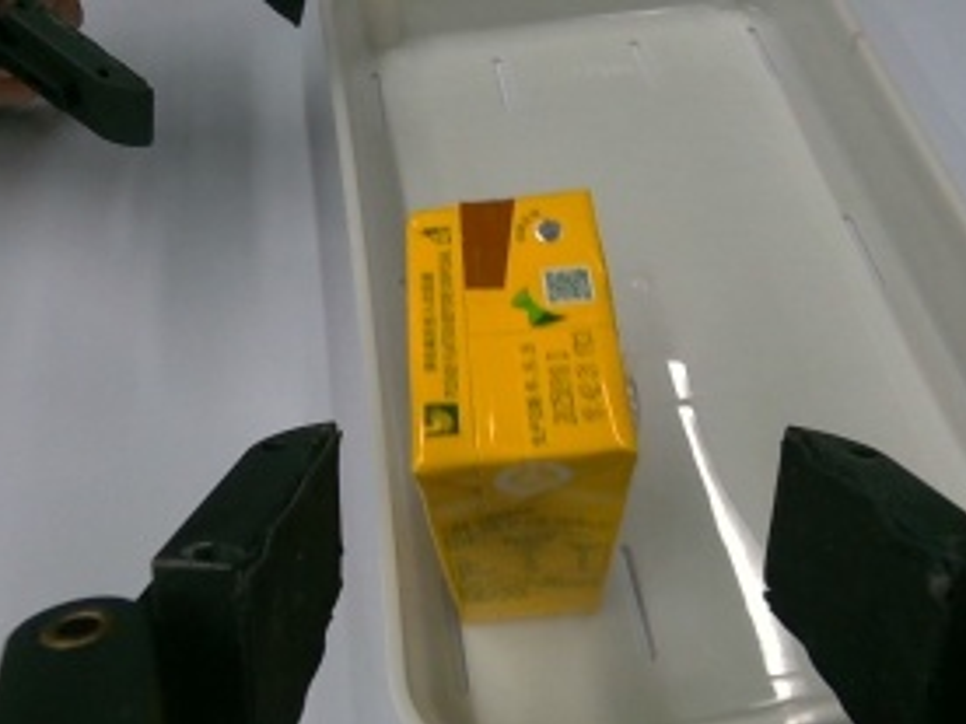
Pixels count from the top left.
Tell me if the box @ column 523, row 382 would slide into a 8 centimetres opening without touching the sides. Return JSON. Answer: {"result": true}
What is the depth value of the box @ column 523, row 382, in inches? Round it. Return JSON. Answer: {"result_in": 6}
